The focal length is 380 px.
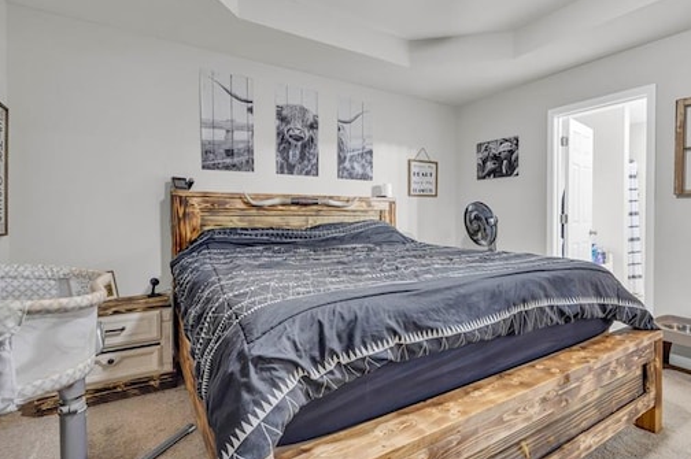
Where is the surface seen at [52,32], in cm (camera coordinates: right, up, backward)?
(-194, 132, -267)

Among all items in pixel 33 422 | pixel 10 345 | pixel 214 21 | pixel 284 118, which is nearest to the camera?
pixel 10 345

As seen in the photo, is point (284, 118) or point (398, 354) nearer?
point (398, 354)

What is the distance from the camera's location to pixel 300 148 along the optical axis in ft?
11.7

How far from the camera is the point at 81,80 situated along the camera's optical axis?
9.07 ft

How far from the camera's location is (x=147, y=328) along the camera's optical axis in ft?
8.21

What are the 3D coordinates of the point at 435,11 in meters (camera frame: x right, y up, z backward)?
(0.70, 1.69, -2.88)

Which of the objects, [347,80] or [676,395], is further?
[347,80]

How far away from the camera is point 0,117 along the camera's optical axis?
2373mm

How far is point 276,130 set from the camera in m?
3.46

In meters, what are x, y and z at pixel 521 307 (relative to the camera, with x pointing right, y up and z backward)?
(0.69, -0.30, -1.44)

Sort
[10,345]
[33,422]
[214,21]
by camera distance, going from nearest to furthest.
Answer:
[10,345] → [33,422] → [214,21]

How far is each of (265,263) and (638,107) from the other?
5.23m

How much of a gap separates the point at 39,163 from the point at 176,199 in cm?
84

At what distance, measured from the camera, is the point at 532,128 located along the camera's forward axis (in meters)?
3.68

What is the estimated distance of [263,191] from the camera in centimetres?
344

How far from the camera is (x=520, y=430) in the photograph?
4.24 feet

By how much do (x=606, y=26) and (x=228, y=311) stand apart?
10.1 ft

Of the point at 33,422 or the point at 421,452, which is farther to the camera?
the point at 33,422

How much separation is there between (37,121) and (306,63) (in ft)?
6.48

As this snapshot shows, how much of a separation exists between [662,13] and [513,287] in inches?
92.8

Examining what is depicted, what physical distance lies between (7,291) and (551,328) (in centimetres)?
224

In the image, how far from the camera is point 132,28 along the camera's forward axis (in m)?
2.85
